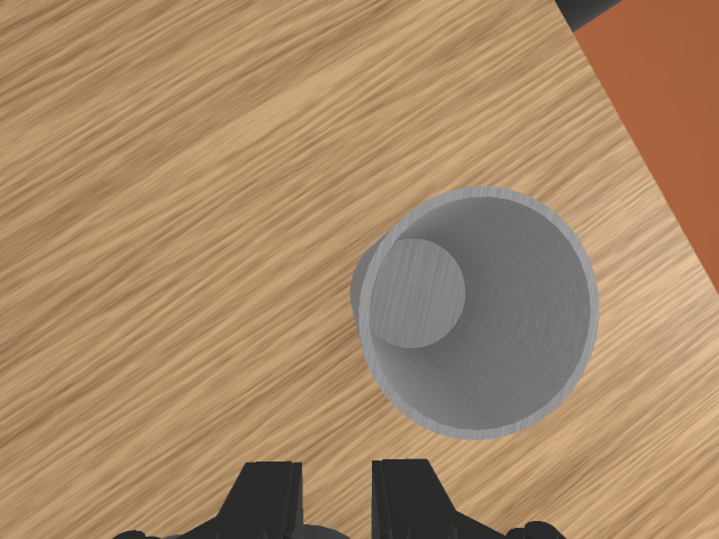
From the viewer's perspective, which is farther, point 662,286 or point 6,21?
point 662,286

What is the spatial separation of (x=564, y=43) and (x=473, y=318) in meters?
0.13

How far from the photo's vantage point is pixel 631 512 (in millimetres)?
269

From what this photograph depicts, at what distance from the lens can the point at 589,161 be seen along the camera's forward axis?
0.846 ft

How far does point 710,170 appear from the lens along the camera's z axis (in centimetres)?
133.0

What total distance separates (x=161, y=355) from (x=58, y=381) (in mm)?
38

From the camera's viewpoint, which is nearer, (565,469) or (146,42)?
(146,42)

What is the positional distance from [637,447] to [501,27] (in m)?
0.20

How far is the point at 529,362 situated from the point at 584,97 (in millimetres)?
130

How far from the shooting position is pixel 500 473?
256mm

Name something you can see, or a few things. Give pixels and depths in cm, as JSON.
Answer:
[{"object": "cup", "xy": [476, 312], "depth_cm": 23.5}]

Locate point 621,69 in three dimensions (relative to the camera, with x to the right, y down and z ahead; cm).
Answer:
(57.3, -43.8, 127.8)

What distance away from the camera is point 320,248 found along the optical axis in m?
0.24

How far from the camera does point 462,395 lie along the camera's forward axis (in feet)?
0.64

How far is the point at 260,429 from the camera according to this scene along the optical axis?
9.28 inches

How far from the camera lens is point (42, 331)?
0.22 metres

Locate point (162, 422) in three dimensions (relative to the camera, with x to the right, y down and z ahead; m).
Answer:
(-0.077, 0.060, 0.228)
